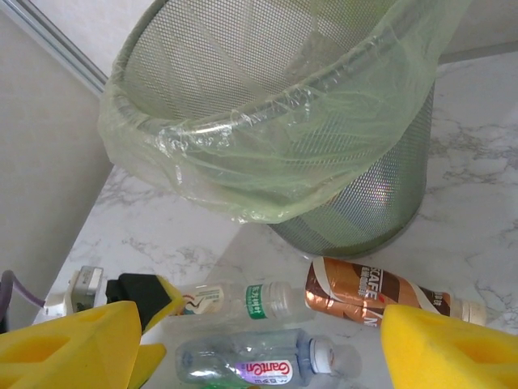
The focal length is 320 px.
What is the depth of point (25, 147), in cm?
64.4
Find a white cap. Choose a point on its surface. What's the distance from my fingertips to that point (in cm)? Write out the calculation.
Where the fingertips would meet: pixel (260, 320), depth ≈ 9.3 cm
White cap: pixel (320, 346), depth ≈ 32.2 cm
Forward = object depth − fingertip depth = 32.2 − 9.3 = 22.9 cm
Right of the fingertips ≈ 6.3 cm
Down from the fingertips ≈ 11.6 cm
Distance = √(forward² + right² + down²) = √(22.9² + 6.3² + 11.6²) = 26.4 cm
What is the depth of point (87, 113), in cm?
76.1
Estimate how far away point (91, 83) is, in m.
0.755
